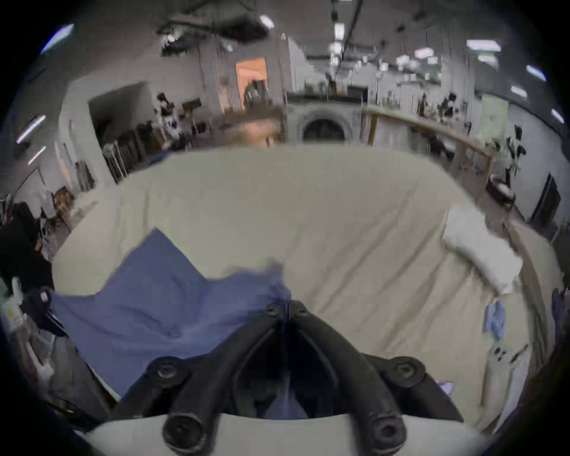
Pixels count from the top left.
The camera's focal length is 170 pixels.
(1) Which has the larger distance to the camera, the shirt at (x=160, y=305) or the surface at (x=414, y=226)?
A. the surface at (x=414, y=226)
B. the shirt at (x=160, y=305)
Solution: A
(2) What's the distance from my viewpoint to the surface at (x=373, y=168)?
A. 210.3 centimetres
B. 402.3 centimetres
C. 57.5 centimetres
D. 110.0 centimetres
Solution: C
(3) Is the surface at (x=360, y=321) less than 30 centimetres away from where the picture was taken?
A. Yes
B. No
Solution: A
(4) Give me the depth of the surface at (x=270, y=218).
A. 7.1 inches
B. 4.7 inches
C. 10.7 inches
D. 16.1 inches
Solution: D
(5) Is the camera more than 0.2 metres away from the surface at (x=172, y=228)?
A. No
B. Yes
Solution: B
